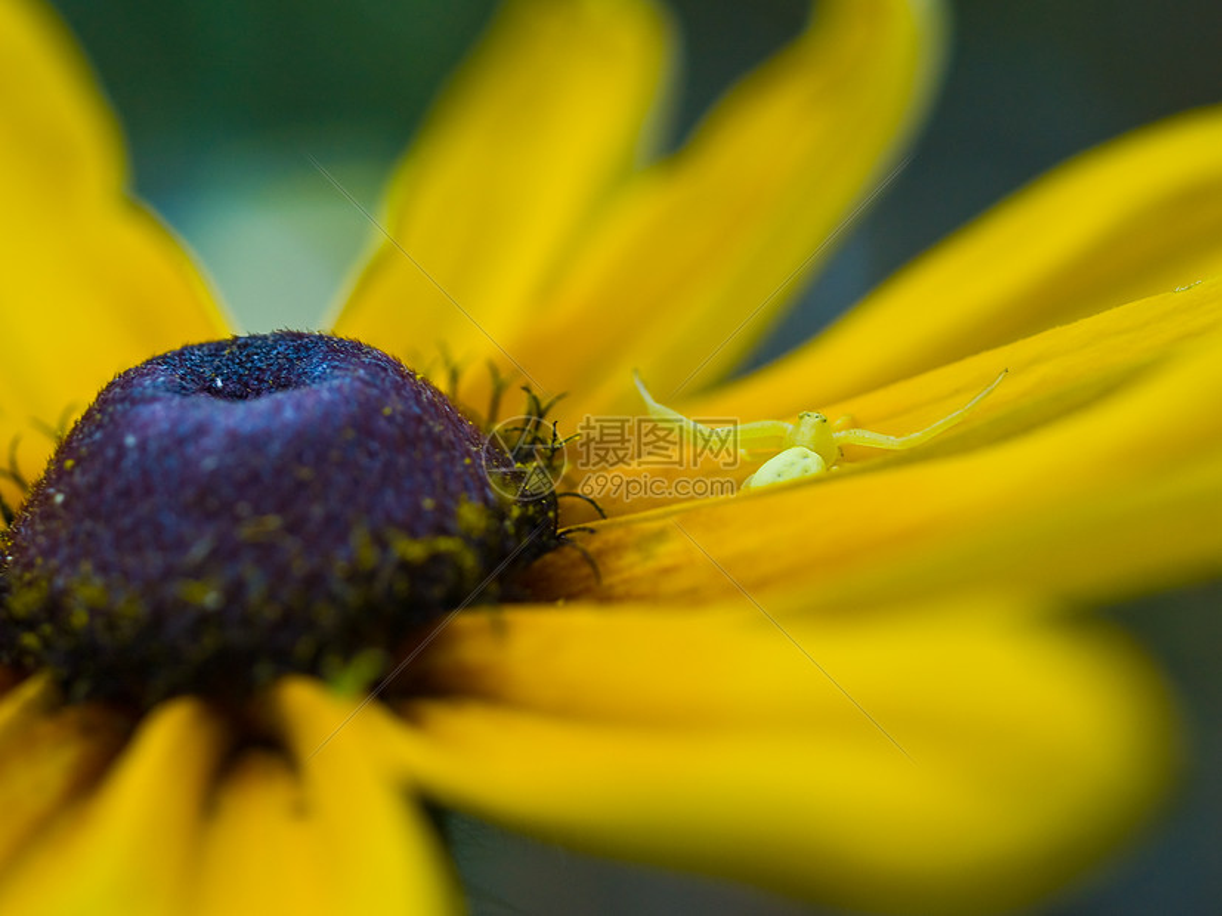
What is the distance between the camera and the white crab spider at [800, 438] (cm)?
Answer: around 6.1 centimetres
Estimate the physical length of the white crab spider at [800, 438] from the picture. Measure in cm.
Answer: around 1.1 centimetres
